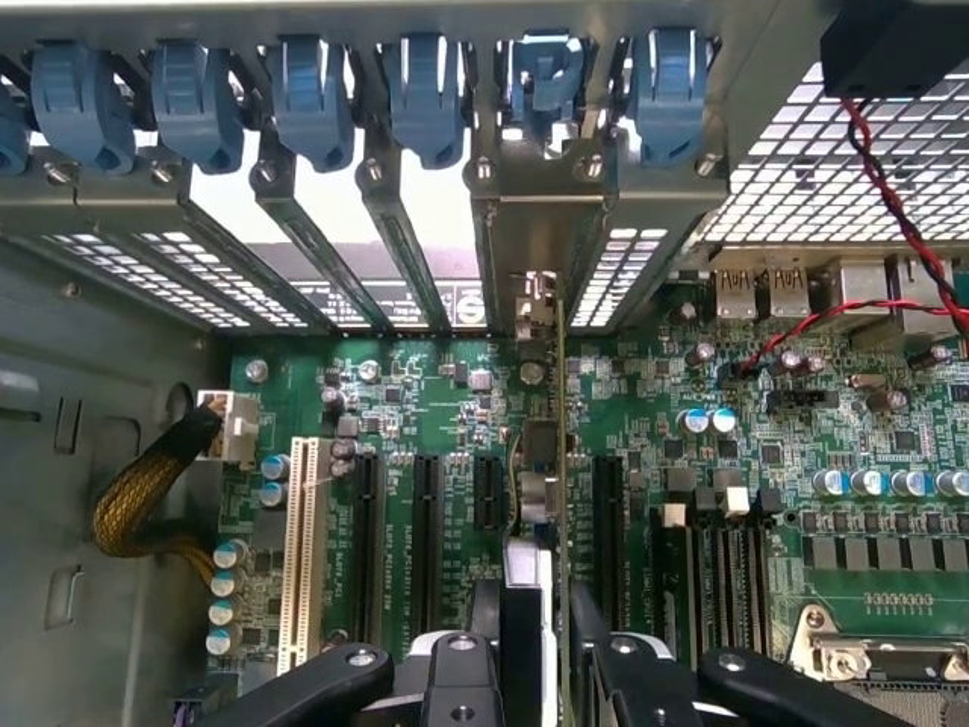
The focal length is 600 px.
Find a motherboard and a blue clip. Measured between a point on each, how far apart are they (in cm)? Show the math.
Motherboard: at (775, 511), depth ≈ 18.5 cm
Blue clip: at (193, 99), depth ≈ 9.8 cm
Gap across the image ≈ 16.6 cm
Depth gap = 18.5 − 9.8 = 8.7 cm
Distance = √(gap across the image² + depth gap²) = √(16.6² + 8.7²) = 18.7 cm
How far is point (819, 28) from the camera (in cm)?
8.9
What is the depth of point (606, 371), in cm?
21.4
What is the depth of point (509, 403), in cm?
21.4
